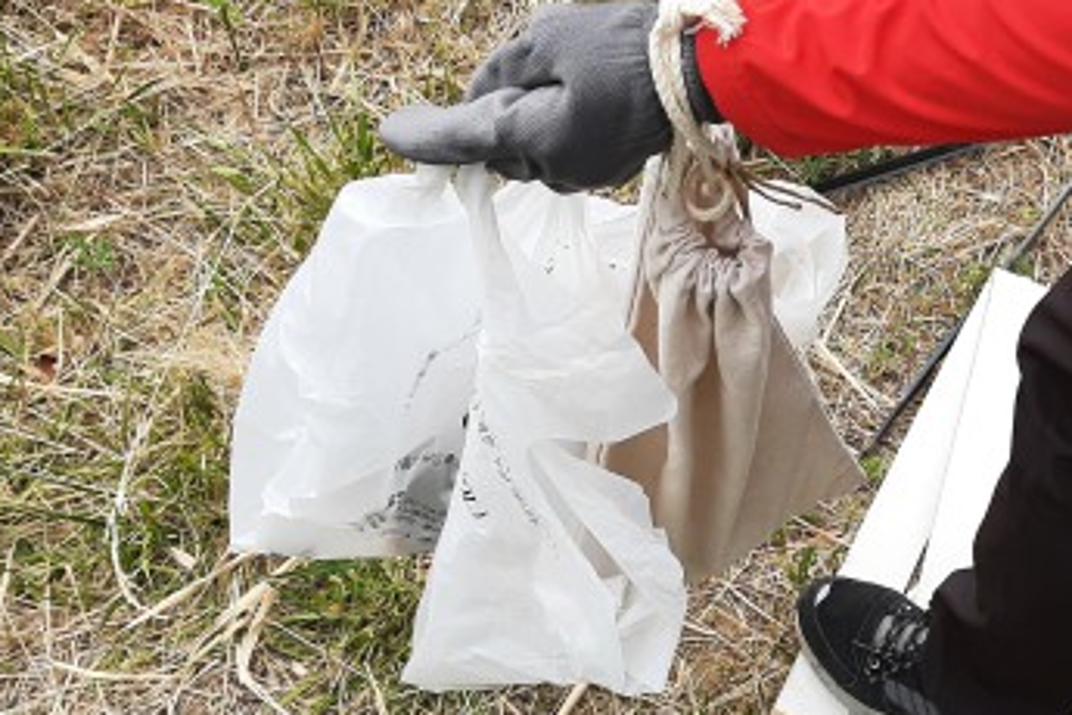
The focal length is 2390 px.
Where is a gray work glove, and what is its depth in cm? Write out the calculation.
Location: (554, 104)
Edges: (389, 147), (688, 60)
Span in pixels = √((688 − 389)² + (147 − 60)²) = 311 px
Real span ≈ 20.8 cm
Distance from the camera = focal length × real span ÷ span in pixels = 2390 × 20.8 ÷ 311 = 159.8 cm
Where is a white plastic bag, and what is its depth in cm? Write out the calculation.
Location: (539, 492)
Edges: (489, 175), (557, 679)
Span in pixels = √((557 − 489)² + (679 − 175)²) = 509 px
Real span ≈ 39.6 cm
Distance from the camera = focal length × real span ÷ span in pixels = 2390 × 39.6 ÷ 509 = 185.9 cm
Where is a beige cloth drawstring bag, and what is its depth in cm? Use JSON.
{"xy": [713, 321], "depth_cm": 183.9}
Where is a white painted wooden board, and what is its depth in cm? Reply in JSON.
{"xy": [915, 564], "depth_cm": 227.9}
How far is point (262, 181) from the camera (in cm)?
241.4
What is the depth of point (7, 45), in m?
2.489
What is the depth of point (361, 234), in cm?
176.7
